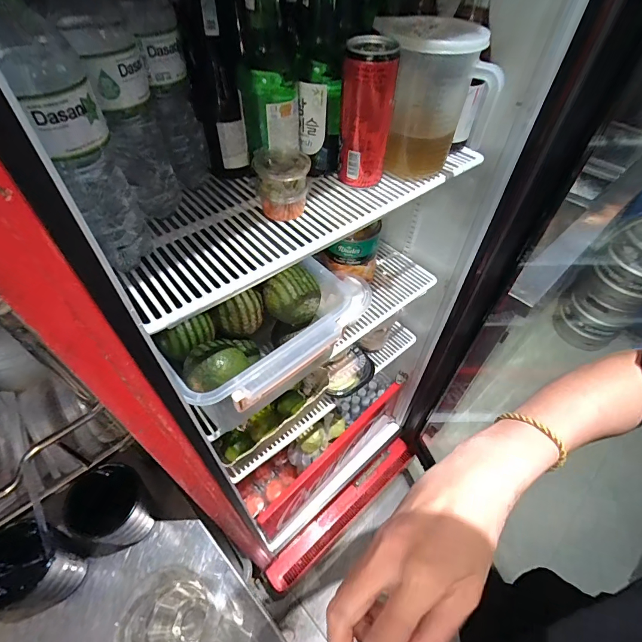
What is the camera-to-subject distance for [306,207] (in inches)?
17.45

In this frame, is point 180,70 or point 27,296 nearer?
point 27,296

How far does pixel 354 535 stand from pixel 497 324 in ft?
2.737

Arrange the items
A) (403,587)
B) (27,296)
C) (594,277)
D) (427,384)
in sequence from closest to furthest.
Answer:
(27,296)
(403,587)
(427,384)
(594,277)

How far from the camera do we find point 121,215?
0.328 m

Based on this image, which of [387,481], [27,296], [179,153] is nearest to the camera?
[27,296]

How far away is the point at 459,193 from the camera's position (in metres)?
0.628

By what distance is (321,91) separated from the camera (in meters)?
0.399

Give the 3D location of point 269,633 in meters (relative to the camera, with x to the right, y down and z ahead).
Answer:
(-0.061, 0.372, 0.441)

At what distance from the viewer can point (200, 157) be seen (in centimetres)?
44.5

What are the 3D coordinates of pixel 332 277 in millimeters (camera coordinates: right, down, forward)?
(17, -63, 537)

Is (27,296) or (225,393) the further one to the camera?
(225,393)

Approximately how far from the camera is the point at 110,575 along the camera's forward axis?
468 mm

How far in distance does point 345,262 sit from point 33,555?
569 mm

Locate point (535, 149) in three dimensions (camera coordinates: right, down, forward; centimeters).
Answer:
(30.3, -24.2, 52.2)

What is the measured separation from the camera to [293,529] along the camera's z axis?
3.503ft

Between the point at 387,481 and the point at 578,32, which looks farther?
the point at 387,481

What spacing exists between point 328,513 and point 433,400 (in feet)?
1.572

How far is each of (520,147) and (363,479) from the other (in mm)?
1013

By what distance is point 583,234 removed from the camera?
115.9cm

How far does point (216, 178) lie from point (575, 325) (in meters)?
1.743

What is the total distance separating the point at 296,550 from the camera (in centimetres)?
106.9

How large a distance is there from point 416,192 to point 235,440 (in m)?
0.499
